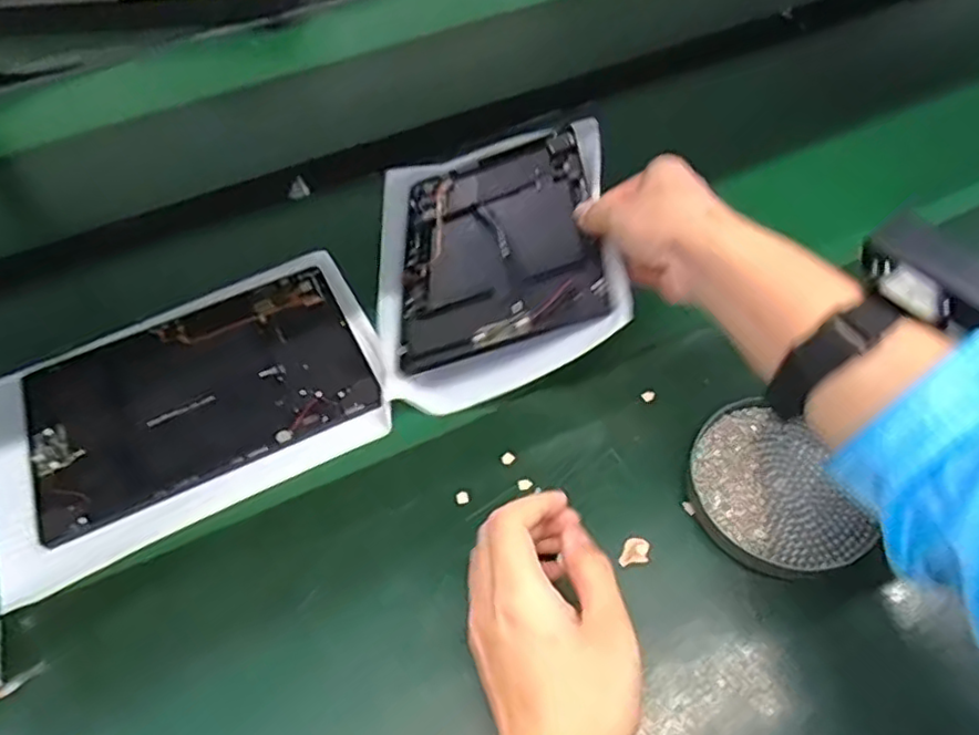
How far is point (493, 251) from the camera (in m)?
0.548
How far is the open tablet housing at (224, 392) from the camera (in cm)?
51.9
